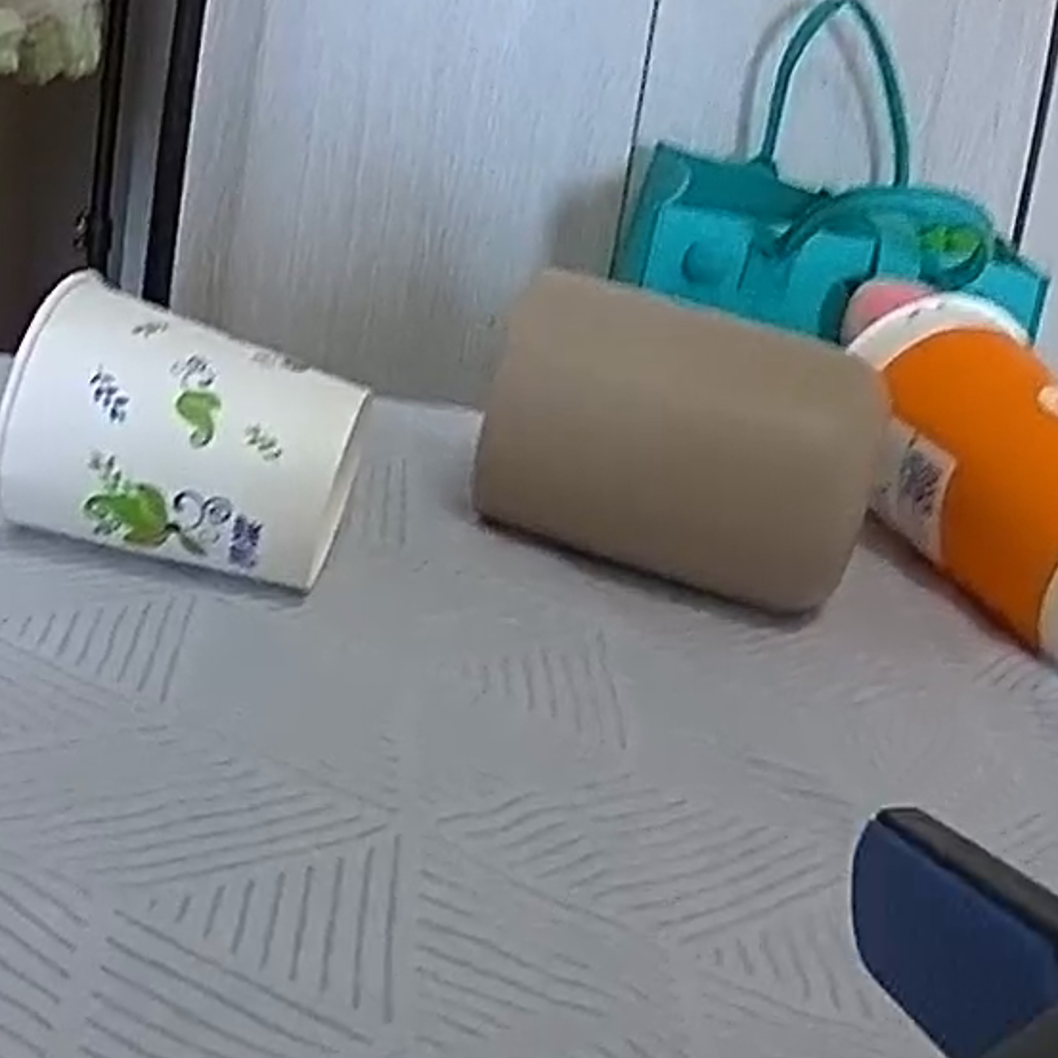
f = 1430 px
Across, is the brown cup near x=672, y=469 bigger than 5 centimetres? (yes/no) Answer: yes
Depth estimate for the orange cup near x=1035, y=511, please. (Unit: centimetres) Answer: 37.4 centimetres
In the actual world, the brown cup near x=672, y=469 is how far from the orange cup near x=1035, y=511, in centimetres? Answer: 10.9 centimetres
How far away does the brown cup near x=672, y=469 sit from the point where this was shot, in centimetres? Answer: 37.0 centimetres
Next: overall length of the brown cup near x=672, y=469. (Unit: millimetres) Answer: 105 millimetres
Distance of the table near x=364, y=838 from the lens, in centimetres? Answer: 26.0 centimetres
